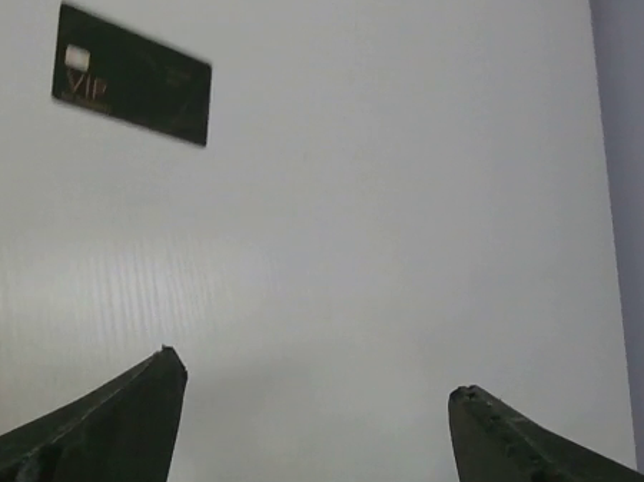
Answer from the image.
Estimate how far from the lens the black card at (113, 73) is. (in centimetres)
29.7 centimetres
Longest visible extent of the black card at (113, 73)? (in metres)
0.083 metres
